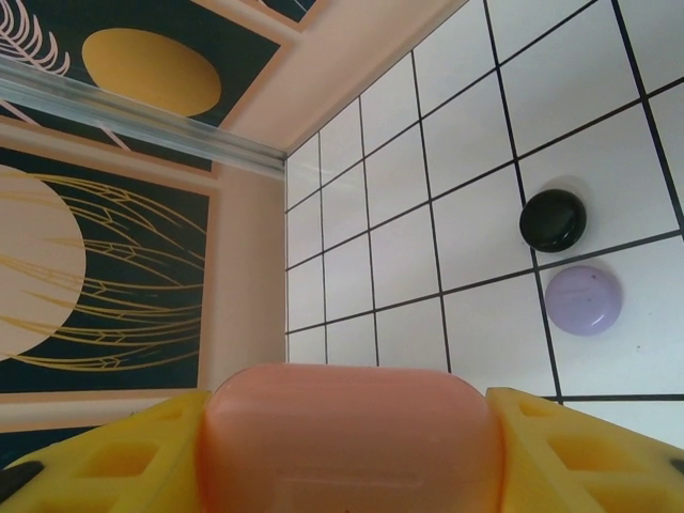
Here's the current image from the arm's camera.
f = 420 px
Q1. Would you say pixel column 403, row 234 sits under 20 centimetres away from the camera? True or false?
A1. false

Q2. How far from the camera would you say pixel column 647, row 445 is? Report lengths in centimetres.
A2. 6.8 centimetres

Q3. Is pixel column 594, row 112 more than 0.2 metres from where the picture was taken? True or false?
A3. true

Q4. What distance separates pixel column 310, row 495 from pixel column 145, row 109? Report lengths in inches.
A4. 27.5 inches

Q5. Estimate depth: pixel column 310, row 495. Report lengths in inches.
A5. 2.8 inches

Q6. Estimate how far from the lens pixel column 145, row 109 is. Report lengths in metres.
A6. 0.643 metres

